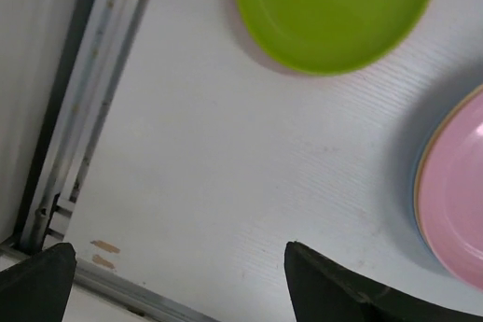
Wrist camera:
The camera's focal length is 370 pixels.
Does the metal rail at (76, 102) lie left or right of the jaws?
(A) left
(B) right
A
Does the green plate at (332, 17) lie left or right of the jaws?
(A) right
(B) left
A
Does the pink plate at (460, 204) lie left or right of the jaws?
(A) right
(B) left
A
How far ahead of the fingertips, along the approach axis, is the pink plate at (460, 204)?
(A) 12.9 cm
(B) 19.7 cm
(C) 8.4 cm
A
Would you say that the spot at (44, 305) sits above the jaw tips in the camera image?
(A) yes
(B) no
B
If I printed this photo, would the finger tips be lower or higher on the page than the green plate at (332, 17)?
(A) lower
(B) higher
A
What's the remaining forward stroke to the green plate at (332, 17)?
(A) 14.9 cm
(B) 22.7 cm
B
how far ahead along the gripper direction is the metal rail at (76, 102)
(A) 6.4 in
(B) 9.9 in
B
